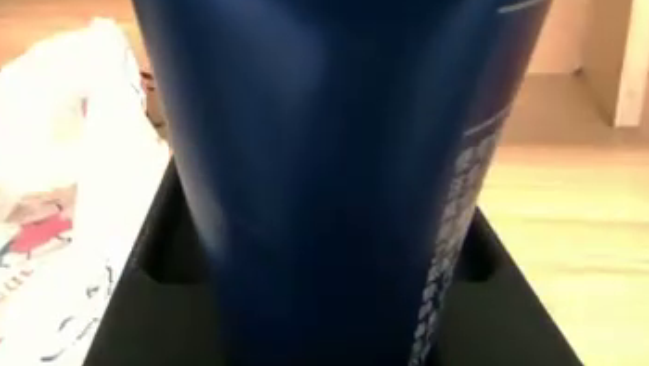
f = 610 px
Input: what is distance of the surface at (279, 331) to the camera
Output: Around 6.7 centimetres.
Input: When you look at this picture and think about how far things are from the camera, which would you say is nearer, the surface at (115, 164) or the surface at (444, 342)?
Output: The surface at (444, 342).
Input: How far is it from the surface at (486, 309) over to the surface at (444, 342)?
Output: Around 0.9 centimetres.
Input: Can you tell how far the surface at (546, 121) is from the camera?
Output: Around 51.3 centimetres.
Input: Estimate the camera's range to the surface at (351, 357).
Output: Around 7.0 centimetres.
Input: How far does the surface at (204, 346) lie from the point of view of this shot?
Output: Around 7.4 centimetres.
Input: Is the surface at (486, 309) less than 4.8 centimetres out from the lens? Write 1 for yes and 0 for no.
Output: 0
